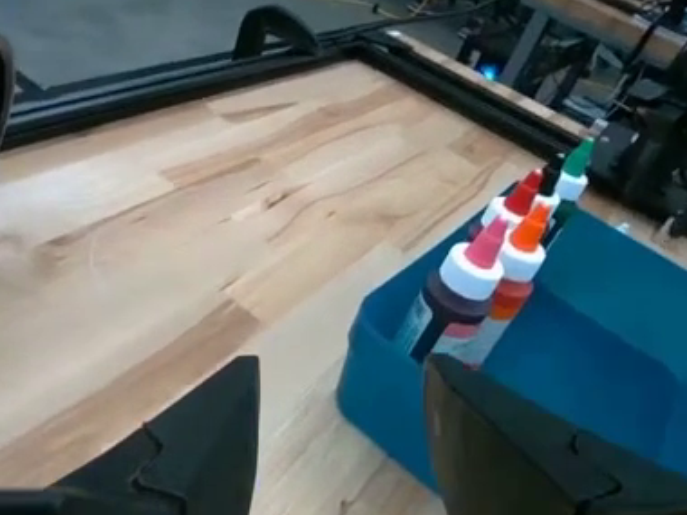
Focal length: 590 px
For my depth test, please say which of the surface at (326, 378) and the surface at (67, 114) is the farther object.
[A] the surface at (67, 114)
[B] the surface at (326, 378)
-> A
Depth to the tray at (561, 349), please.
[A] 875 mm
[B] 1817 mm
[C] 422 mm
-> C
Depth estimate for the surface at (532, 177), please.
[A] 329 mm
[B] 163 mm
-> A
